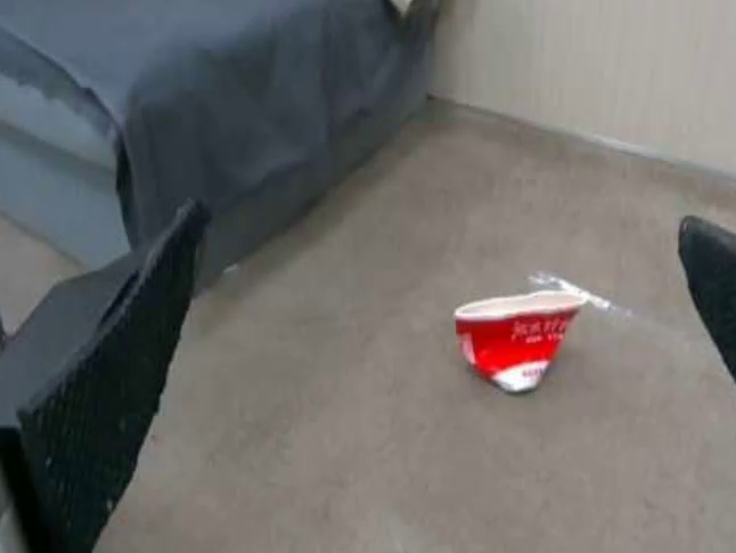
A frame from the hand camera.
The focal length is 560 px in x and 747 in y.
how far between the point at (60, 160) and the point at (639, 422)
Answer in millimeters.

776

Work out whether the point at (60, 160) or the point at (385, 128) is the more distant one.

point at (385, 128)

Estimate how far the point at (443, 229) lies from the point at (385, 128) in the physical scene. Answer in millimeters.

267

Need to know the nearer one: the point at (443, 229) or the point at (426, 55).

point at (443, 229)

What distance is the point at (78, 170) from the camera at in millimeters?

751

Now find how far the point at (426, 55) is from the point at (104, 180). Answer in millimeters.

688

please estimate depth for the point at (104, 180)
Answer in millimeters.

716

